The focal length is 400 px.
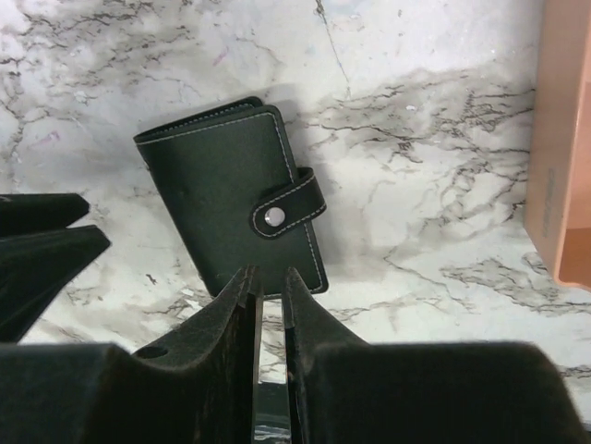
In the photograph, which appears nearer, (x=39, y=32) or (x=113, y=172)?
(x=39, y=32)

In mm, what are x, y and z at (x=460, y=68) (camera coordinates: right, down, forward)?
(70, -65, 171)

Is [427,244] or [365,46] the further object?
[427,244]

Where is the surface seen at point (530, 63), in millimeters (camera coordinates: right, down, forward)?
(96, -65, 165)

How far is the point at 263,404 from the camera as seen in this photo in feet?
1.04

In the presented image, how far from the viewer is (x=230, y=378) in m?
0.08

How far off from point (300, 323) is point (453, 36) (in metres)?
0.14

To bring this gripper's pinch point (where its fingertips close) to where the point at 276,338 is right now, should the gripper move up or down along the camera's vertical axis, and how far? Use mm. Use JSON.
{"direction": "down", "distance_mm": 60}

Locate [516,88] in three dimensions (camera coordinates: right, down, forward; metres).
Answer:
(0.093, -0.056, 0.171)

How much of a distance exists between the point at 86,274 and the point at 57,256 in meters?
0.13

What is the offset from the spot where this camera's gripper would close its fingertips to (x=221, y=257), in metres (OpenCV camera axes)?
(-0.033, 0.000, 0.079)

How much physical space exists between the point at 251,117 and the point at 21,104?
136 millimetres

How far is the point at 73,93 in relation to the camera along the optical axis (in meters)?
0.21

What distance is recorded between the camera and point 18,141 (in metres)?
0.23

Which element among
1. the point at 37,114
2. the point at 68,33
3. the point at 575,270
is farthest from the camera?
the point at 37,114

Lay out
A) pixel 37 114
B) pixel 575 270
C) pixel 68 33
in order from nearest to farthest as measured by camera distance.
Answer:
1. pixel 575 270
2. pixel 68 33
3. pixel 37 114

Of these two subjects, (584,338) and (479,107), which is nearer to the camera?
(479,107)

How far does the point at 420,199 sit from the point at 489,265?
0.180 feet

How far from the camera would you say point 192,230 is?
223mm

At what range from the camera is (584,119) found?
0.17 metres

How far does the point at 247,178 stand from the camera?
7.82 inches

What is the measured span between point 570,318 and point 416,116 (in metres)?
0.15

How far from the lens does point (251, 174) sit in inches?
7.76

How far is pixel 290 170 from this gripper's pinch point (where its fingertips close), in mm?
64

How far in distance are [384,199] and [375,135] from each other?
0.03m

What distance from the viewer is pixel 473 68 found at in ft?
0.56

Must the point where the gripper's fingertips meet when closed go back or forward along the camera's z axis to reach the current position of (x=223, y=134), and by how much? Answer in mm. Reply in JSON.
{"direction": "forward", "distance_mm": 43}
